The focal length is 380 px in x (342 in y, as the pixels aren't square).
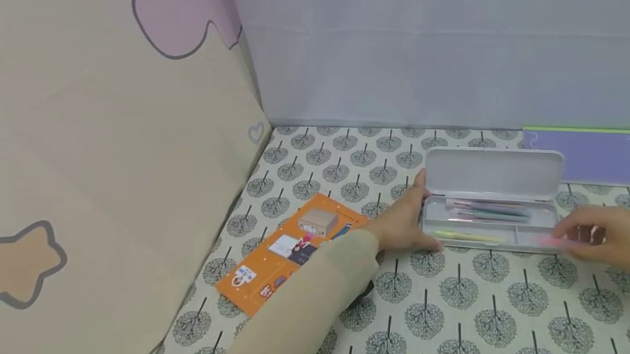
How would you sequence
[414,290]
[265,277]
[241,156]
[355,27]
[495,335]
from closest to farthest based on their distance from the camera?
[495,335]
[414,290]
[265,277]
[355,27]
[241,156]

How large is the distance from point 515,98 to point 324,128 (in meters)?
0.381

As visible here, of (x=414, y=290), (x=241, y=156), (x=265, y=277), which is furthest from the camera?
(x=241, y=156)

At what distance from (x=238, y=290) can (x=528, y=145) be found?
54.8 centimetres

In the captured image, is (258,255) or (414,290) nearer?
(414,290)

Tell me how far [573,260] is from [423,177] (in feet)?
0.801

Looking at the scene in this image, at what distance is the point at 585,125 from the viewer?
2.056 ft

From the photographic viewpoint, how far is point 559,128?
2.128ft

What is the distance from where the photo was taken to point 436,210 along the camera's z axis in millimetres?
587

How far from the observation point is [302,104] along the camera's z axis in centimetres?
78.7

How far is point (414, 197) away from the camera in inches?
21.50

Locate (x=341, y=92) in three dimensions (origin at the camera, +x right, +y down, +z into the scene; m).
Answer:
(0.051, -0.184, 0.747)

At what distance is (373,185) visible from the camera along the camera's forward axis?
66.7 centimetres

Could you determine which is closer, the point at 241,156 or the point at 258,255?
the point at 258,255

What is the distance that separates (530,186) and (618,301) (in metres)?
0.198

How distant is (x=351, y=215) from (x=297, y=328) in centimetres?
27.5

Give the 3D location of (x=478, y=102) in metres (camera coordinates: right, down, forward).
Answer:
(0.307, -0.155, 0.681)

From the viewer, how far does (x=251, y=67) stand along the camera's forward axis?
0.766 meters

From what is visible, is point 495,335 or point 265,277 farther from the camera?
point 265,277

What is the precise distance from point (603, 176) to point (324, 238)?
466 millimetres

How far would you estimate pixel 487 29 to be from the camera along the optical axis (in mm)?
592

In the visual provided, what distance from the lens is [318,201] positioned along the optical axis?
2.165ft

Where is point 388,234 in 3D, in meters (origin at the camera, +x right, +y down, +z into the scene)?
(0.099, 0.086, 0.513)
